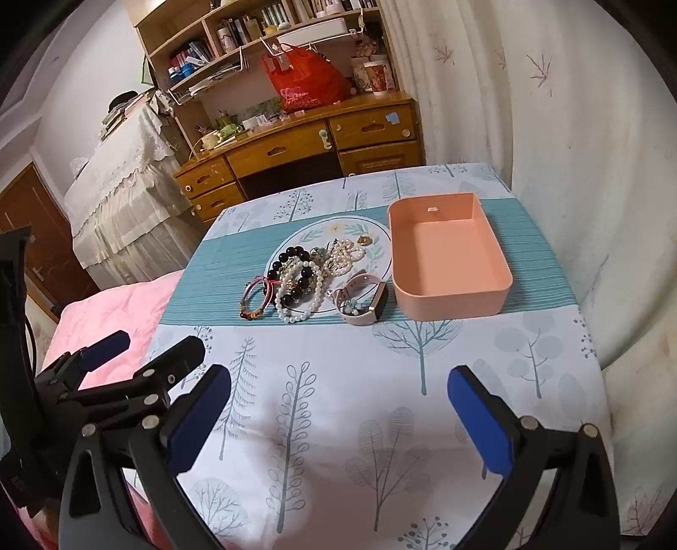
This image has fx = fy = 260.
<question>If you stretched a string from the spot at 398,417 straight to the spot at 276,347, how long would it be, in mm?</question>
<answer>approx 164 millimeters</answer>
<question>So how far away from us is the spot at 276,347 in this picture, in mm?</question>
<answer>Looks like 301 millimeters.</answer>
<question>depth from camera for the spot at 134,317
[mm]</question>
<answer>The camera is 659 millimeters from the spot at 134,317.</answer>
<question>Give the 3D distance separating the spot at 134,317 and the spot at 468,338. [mm]</question>
<answer>917 millimeters</answer>
<question>Does the spot at 468,338 appear closer to the camera than the spot at 308,160 in this picture? Reply YES or NO.</question>
<answer>YES</answer>
